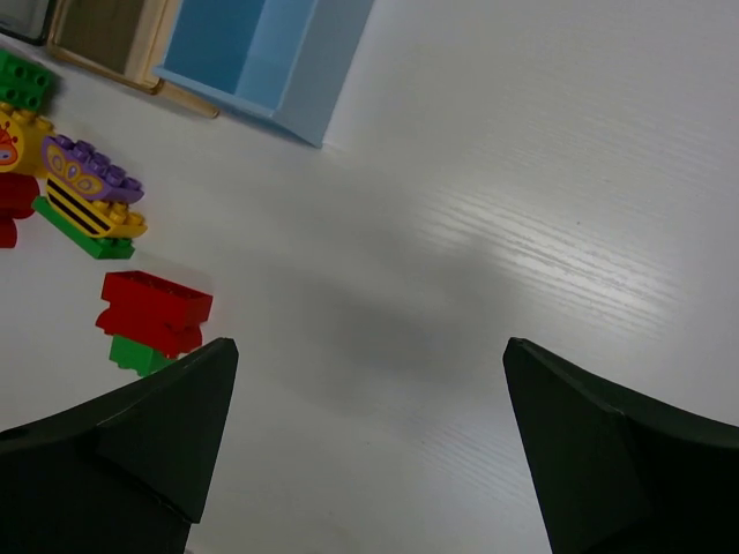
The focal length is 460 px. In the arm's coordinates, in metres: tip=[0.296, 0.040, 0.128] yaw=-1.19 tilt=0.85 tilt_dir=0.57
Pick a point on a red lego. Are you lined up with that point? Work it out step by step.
Red lego: pixel (154, 312)
Where the gripper would land if lowered straight down: (420, 310)
Offset right in the image: about -0.171 m
Offset up in the image: about 0.000 m
Image right, in the arm's axes = (cos(yaw), sin(yaw)) = (cos(-1.19), sin(-1.19)) = (0.372, -0.928)
Image up, in the arm's axes = (-sin(yaw), cos(yaw)) = (0.928, 0.372)
Move = offset right * image right + offset up * image up = -0.171 * (0.372, -0.928) + 0.000 * (0.928, 0.372) = (-0.064, 0.159) m
New position = tip + move = (0.296, 0.040) + (-0.064, 0.159) = (0.232, 0.199) m
Distance to move = sqrt((-0.064)^2 + 0.159^2) = 0.171 m
Lined up (within 0.02 m)? 0.171 >= 0.02, so no
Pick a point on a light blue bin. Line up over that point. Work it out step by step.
Light blue bin: pixel (260, 52)
Where the gripper would land if lowered straight down: (420, 310)
Offset right in the image: about -0.104 m
Offset up in the image: about 0.171 m
Image right, in the arm's axes = (cos(yaw), sin(yaw)) = (cos(-1.19), sin(-1.19)) = (0.372, -0.928)
Image up, in the arm's axes = (-sin(yaw), cos(yaw)) = (0.928, 0.372)
Move = offset right * image right + offset up * image up = -0.104 * (0.372, -0.928) + 0.171 * (0.928, 0.372) = (0.120, 0.160) m
New position = tip + move = (0.296, 0.040) + (0.120, 0.160) = (0.416, 0.200) m
Distance to move = sqrt(0.120^2 + 0.160^2) = 0.200 m
Lined up before moving (within 0.02 m)? 0.200 >= 0.02, so no
